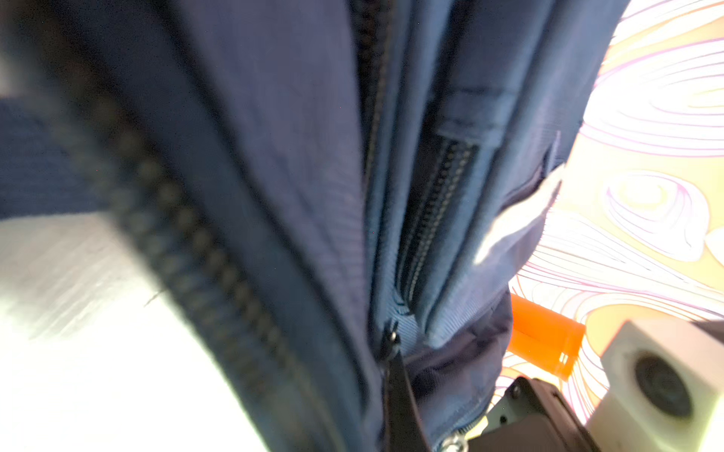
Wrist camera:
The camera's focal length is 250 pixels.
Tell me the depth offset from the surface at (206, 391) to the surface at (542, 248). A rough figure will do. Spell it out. sixty-seven centimetres
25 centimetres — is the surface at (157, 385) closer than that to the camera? yes
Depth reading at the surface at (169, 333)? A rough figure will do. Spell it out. ten centimetres
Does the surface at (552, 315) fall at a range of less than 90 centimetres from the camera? yes
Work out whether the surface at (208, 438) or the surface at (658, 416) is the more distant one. the surface at (208, 438)
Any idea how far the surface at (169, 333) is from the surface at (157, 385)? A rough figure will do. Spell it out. two centimetres
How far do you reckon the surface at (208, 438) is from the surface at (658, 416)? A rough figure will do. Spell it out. nineteen centimetres
